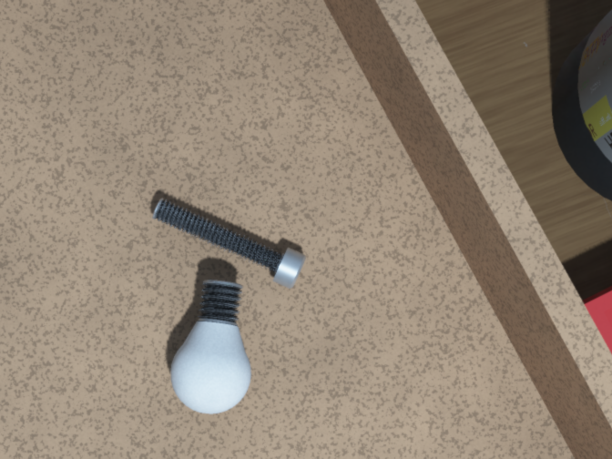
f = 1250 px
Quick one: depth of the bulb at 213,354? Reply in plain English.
It's about 48.8 cm away.
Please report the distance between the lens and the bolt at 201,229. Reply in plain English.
51.5 cm.
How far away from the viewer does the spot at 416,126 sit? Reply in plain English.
50.3 cm.
